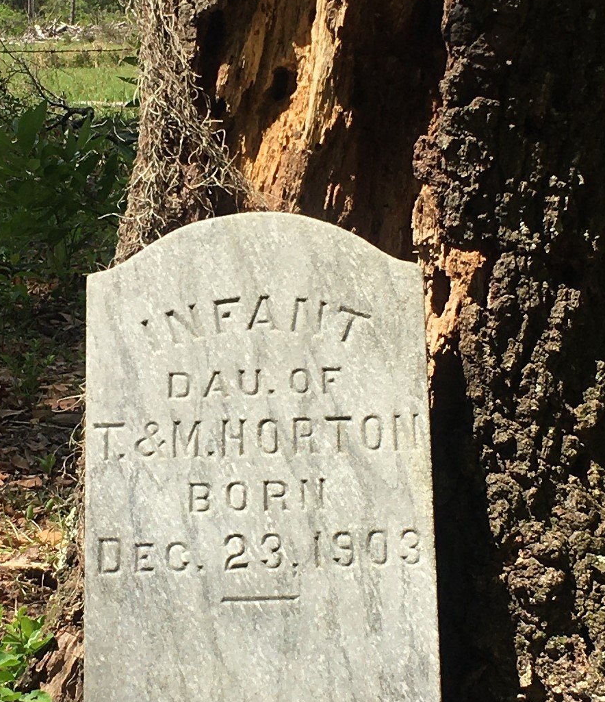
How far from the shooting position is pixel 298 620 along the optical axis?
2.60 m

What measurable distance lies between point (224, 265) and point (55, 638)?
1.07 metres

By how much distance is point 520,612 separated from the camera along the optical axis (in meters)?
2.78

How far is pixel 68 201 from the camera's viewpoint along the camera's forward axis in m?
5.10

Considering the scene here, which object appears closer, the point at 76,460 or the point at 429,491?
the point at 429,491

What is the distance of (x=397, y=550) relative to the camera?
261cm

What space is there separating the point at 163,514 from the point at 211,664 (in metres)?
0.35

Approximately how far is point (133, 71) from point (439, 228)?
523 inches

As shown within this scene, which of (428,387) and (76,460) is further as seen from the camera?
(76,460)

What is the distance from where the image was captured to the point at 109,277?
2.61m

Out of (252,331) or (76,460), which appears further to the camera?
(76,460)

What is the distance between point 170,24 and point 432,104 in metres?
0.69

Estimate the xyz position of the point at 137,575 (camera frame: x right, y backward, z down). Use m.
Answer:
(-0.37, -2.57, 0.50)

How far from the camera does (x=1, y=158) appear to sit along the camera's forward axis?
4970 mm

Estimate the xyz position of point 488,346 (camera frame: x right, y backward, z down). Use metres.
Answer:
(0.44, -2.79, -0.01)

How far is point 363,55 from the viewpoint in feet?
9.43

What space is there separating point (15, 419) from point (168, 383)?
257 cm

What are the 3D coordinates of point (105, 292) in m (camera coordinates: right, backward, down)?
(-0.45, -2.61, -0.13)

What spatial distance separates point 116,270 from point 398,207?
784 mm

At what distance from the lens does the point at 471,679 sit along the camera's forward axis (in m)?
2.81

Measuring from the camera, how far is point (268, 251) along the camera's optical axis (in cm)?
263
